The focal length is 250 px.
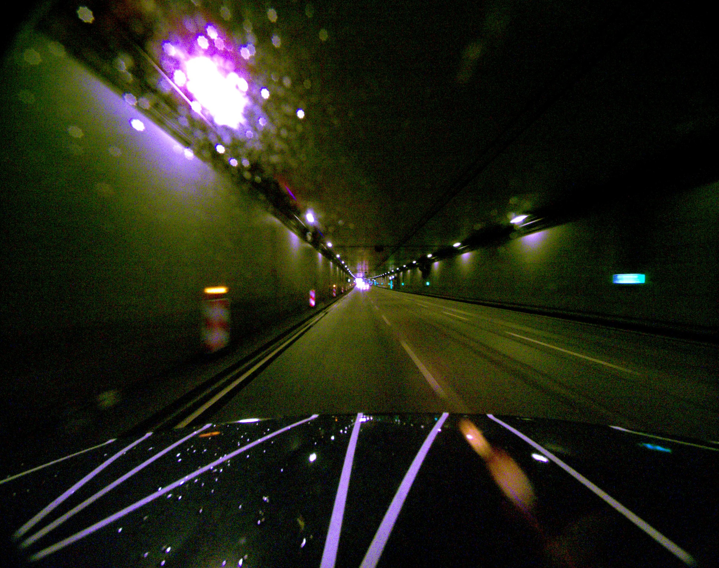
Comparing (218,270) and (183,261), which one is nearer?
(183,261)

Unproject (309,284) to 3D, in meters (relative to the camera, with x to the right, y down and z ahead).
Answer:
(-3.36, -0.14, 16.50)

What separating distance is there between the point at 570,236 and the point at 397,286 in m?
51.6

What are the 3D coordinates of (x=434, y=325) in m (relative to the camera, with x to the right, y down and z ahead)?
(3.02, 1.57, 10.38)

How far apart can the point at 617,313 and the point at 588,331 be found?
67.1 inches

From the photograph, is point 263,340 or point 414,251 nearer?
point 263,340

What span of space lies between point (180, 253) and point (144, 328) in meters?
1.49

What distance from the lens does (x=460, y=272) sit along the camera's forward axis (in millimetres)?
23088

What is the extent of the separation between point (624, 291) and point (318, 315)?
1272cm

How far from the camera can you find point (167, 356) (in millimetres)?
4344

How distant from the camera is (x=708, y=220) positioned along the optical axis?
6621 mm

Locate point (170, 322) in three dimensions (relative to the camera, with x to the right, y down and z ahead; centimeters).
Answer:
(-337, 63, 447)

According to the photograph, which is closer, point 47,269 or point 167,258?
point 47,269

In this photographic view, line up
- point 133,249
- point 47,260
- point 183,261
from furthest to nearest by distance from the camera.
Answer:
point 183,261 > point 133,249 > point 47,260

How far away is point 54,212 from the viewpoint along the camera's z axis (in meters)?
2.81

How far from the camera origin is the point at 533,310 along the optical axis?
13.3m

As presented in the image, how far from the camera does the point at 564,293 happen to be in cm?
1130

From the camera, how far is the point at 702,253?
673 centimetres

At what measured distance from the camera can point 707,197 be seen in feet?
21.8

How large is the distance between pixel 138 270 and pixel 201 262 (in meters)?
1.51

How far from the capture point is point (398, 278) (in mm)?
62736

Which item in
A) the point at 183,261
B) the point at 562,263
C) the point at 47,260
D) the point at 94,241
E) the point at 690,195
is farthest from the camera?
the point at 562,263

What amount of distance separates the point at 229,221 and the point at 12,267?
4.30 m
